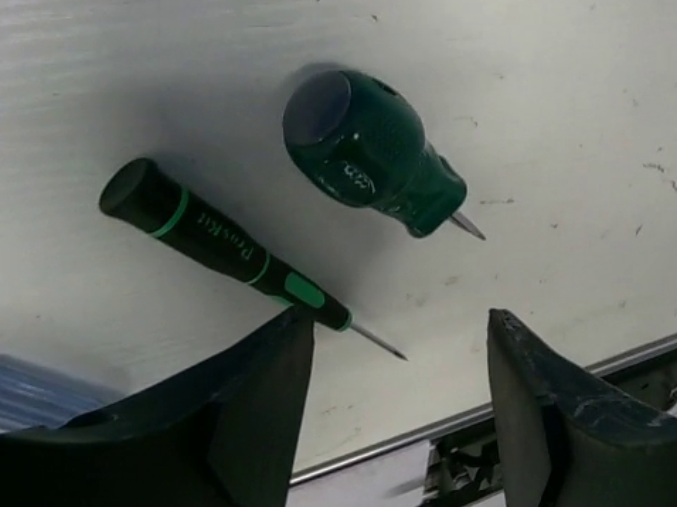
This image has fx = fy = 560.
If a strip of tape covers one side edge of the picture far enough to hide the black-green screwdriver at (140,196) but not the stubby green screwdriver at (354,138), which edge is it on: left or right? left
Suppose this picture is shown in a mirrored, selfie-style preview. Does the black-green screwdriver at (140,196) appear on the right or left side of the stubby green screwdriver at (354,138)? right
